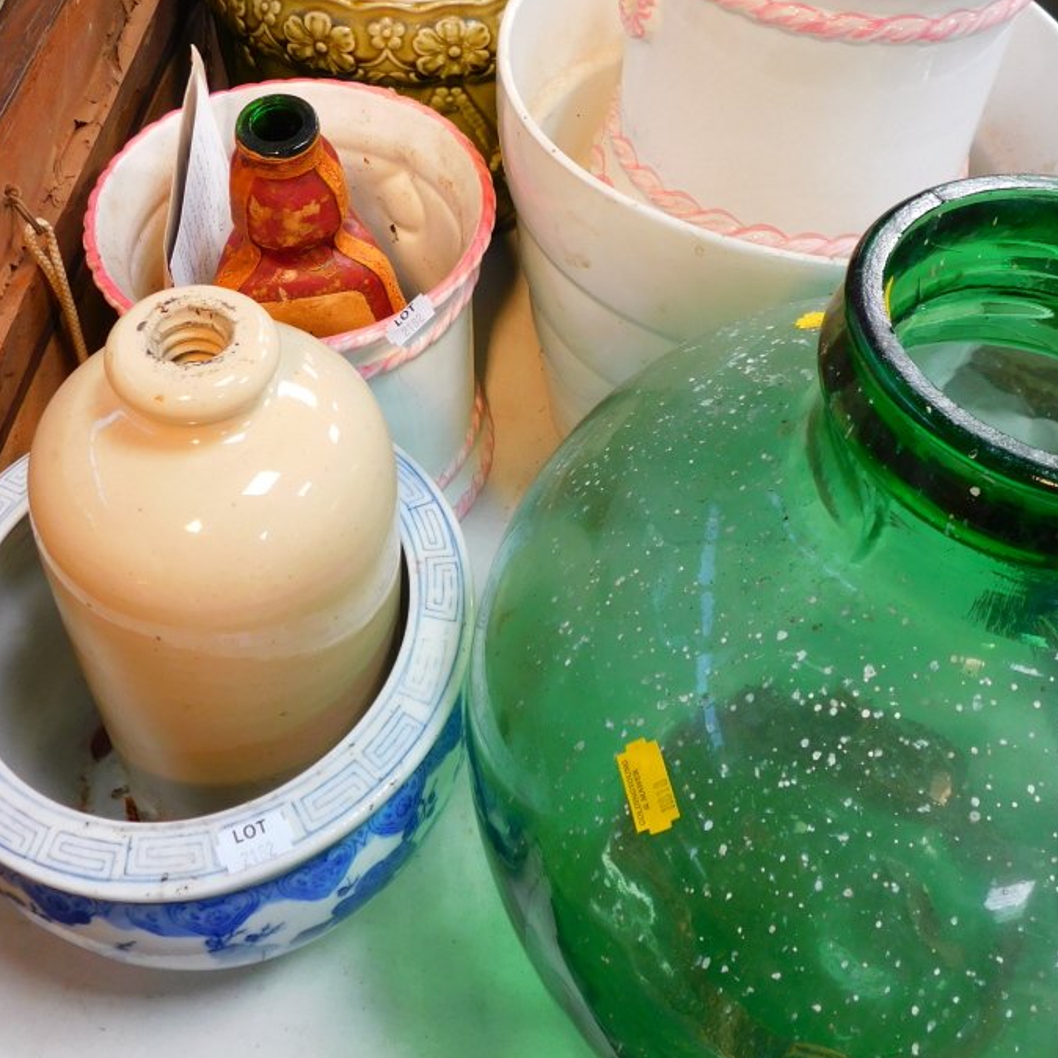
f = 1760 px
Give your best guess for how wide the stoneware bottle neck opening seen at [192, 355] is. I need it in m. 0.071 metres
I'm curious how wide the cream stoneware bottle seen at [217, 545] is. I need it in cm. 14.8 centimetres
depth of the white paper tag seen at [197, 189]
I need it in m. 0.930 metres
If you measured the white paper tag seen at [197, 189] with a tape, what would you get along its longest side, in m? 0.123 metres
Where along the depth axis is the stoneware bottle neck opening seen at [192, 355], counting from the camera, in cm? 73.6 centimetres
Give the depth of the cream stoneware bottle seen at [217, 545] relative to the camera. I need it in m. 0.719 metres
